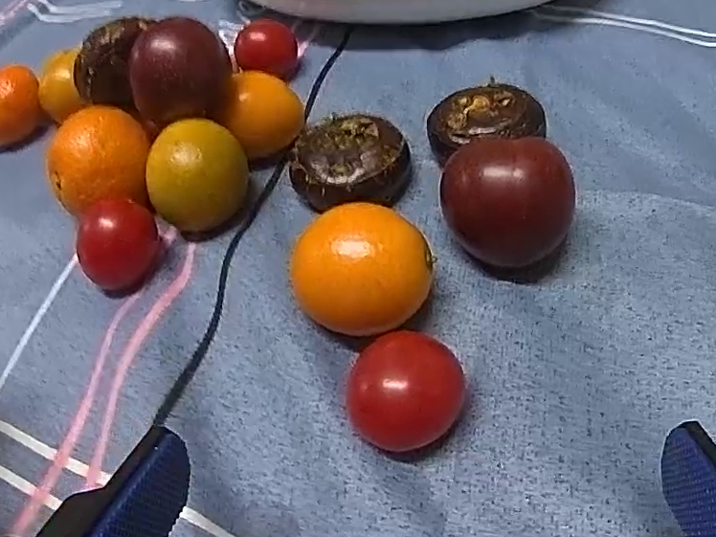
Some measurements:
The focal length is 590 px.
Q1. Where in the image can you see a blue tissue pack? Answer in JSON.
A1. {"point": null}

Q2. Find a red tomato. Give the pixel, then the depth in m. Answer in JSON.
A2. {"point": [405, 390], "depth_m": 0.14}

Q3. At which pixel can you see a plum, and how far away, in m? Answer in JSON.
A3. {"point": [506, 200], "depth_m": 0.17}

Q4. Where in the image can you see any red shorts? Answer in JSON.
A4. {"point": null}

